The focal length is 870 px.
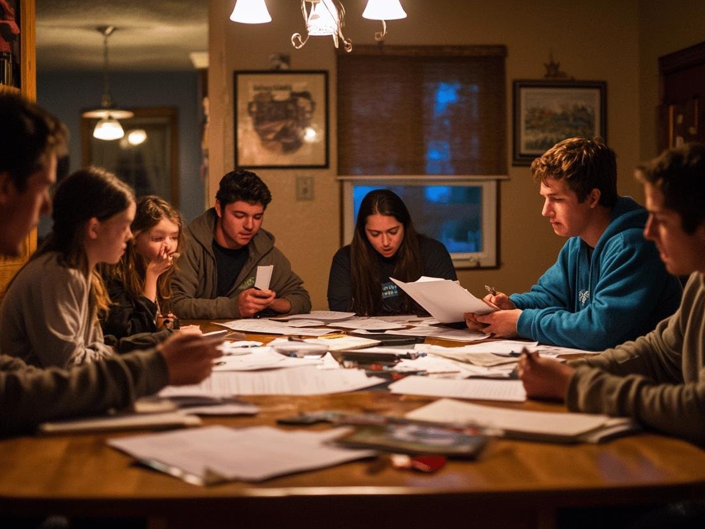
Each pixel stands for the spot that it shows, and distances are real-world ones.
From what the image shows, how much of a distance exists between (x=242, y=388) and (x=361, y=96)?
3680 mm

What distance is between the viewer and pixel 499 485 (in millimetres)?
1101

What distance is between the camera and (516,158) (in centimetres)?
522

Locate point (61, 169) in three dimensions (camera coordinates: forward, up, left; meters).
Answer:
(1.87, 0.21, 0.63)

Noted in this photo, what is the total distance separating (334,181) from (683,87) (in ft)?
6.59

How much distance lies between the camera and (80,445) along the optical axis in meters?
1.27

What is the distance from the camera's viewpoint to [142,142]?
9905 mm

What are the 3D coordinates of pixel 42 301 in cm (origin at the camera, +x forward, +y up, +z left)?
(188, -8, 67)

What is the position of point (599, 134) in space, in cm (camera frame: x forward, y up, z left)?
(527, 79, -150)

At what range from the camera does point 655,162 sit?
156 centimetres

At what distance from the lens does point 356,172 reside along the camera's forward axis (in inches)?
204

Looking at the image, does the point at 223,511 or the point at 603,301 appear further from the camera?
the point at 603,301

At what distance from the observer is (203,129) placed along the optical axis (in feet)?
26.5

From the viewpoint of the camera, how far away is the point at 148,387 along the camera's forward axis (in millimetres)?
1480

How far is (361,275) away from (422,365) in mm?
1622

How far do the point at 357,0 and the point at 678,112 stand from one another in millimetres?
1947

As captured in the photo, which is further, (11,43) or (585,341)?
(11,43)

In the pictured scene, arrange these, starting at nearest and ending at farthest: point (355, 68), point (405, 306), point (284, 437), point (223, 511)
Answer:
point (223, 511) < point (284, 437) < point (405, 306) < point (355, 68)

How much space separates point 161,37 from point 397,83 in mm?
3039

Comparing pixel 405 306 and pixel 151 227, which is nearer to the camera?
pixel 151 227

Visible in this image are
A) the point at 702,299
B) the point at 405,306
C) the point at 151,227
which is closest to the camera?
the point at 702,299

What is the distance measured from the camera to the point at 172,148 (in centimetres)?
974

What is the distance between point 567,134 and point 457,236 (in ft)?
2.98
